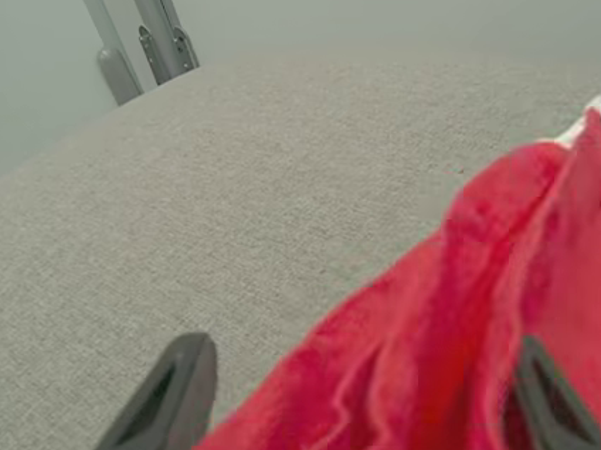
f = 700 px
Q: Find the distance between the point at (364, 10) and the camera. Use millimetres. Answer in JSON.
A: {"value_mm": 893}
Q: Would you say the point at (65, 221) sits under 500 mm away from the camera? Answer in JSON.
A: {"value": true}
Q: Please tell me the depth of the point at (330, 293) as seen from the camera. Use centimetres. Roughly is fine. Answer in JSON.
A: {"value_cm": 27}
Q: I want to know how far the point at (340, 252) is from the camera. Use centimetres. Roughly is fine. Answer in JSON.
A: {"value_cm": 29}
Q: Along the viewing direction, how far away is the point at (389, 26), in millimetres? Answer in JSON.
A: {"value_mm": 877}
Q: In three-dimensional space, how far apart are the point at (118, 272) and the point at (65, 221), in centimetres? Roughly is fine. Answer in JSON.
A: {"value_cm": 8}
